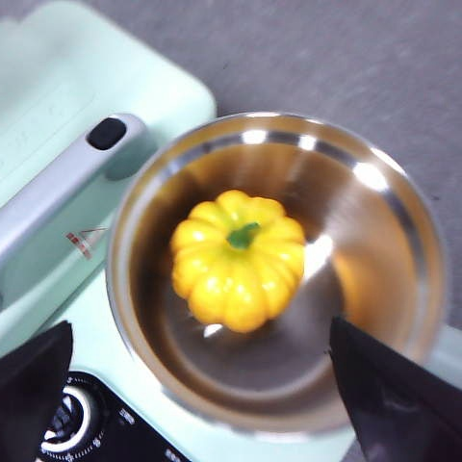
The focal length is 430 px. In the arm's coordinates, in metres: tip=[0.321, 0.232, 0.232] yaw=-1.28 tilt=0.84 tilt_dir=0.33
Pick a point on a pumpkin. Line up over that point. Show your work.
Pumpkin: pixel (240, 258)
Going straight down, the gripper lands at: (210, 390)
Gap right in the image ≈ 0.017 m
Gap up in the image ≈ 0.064 m
Image right, in the arm's axes = (cos(yaw), sin(yaw)) = (cos(-1.28), sin(-1.28)) = (0.287, -0.958)
Image up, in the arm's axes = (-sin(yaw), cos(yaw)) = (0.958, 0.287)
Move = gap right × image right + gap up × image up = 0.017 × (0.287, -0.958) + 0.064 × (0.958, 0.287) = (0.066, 0.002) m
Goal = tip + move = (0.321, 0.232) + (0.066, 0.002) = (0.387, 0.234) m
Distance to move = √(0.066² + 0.002²) = 0.066 m
Lined up to begin with (within 0.02 m)? 0.066 ≥ 0.02, so no
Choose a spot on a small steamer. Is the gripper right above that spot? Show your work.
Small steamer: pixel (260, 371)
Going straight down, the gripper lands at: (210, 390)
Gap right in the image ≈ 0.028 m
Gap up in the image ≈ 0.011 m
Image right, in the arm's axes = (cos(yaw), sin(yaw)) = (cos(-1.28), sin(-1.28)) = (0.287, -0.958)
Image up, in the arm's axes = (-sin(yaw), cos(yaw)) = (0.958, 0.287)
Move = gap right × image right + gap up × image up = 0.028 × (0.287, -0.958) + 0.011 × (0.958, 0.287) = (0.019, -0.024) m
Goal = tip + move = (0.321, 0.232) + (0.019, -0.024) = (0.340, 0.208) m
Distance to move = √(0.019² + (-0.024)²) = 0.031 m
Lined up (within 0.02 m)? 0.031 ≥ 0.02, so no
